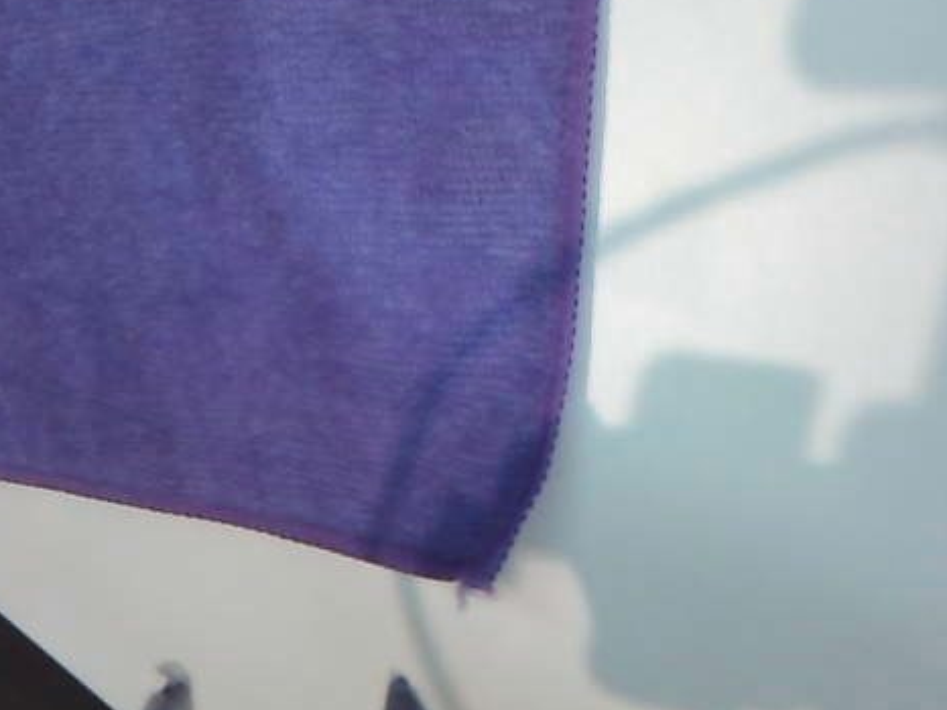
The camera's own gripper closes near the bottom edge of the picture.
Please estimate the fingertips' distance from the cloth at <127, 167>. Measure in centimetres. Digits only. 13.2
